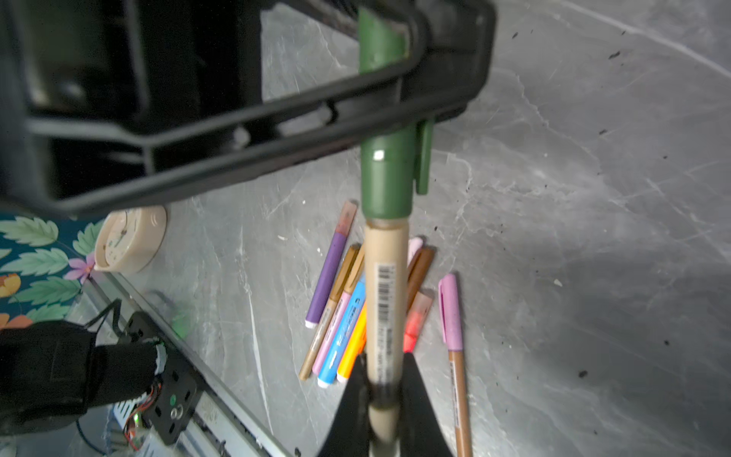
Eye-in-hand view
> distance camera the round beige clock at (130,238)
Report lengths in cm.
About 42 centimetres from the camera.
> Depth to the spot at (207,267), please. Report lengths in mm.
It's 376 millimetres away.
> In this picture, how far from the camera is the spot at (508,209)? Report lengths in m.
0.24 metres from the camera.
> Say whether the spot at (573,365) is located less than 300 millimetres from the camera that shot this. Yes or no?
yes
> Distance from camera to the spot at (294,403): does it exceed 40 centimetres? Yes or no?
no
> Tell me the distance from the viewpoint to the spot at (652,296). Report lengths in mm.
About 182 millimetres.
